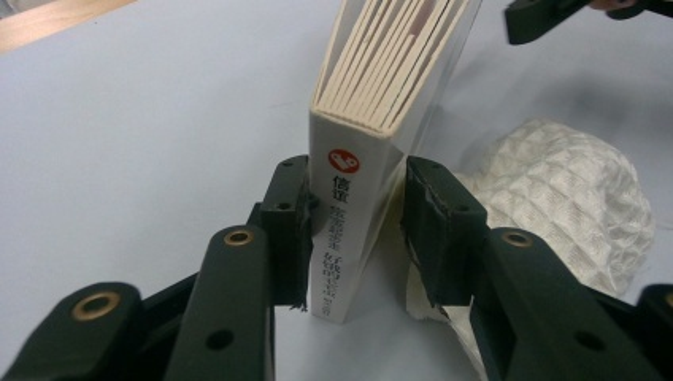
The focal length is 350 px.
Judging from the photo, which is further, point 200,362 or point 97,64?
point 97,64

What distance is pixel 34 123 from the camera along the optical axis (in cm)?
22.7

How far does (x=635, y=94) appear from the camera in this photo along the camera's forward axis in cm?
28.5

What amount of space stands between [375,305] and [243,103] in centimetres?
16.8

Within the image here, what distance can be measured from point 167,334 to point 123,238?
144 mm

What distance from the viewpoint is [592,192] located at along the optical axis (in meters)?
0.126

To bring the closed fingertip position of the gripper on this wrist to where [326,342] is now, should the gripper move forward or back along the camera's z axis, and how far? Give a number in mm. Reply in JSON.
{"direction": "forward", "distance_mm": 48}

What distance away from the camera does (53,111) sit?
233 millimetres

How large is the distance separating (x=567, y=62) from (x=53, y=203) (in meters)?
0.404

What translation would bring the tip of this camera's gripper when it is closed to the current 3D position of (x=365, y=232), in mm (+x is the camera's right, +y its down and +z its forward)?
(-2, 10, -13)

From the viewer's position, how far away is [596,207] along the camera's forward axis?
12.4cm

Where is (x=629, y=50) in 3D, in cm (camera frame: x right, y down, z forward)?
(27.7, -13.3, 32.4)

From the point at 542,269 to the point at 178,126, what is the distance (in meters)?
0.230

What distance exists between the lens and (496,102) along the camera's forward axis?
0.267m

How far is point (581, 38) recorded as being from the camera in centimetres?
33.1

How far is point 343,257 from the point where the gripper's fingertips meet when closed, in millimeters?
21

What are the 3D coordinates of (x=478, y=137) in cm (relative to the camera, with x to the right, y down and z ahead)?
(10.1, -3.8, 24.4)

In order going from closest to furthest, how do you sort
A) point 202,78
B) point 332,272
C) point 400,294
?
point 332,272, point 400,294, point 202,78

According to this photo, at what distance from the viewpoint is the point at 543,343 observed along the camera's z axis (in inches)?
1.96

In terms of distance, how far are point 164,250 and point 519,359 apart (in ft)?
0.573

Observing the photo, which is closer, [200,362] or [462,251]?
[200,362]

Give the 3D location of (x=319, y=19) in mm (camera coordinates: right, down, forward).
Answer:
(-16, -161, 323)

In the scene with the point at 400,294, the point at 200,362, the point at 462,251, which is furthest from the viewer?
the point at 400,294

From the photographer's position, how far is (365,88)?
0.250 ft

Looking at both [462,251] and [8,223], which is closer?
[462,251]

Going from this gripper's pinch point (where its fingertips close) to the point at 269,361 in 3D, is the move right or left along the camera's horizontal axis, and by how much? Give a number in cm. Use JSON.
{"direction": "left", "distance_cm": 2.0}

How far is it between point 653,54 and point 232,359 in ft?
1.445
